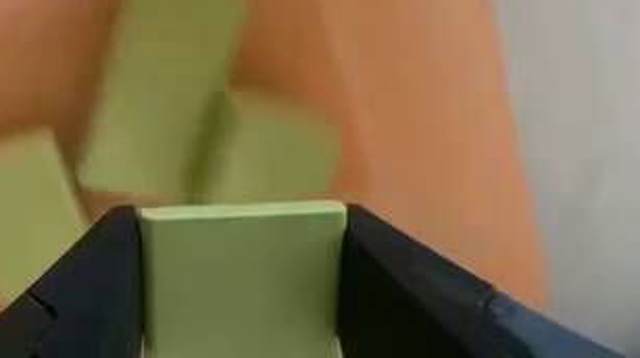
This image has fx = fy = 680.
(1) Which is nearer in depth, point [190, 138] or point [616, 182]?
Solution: Point [190, 138], it seems.
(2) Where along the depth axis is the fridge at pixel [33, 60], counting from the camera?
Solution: I don't see the fridge anywhere in the frame.
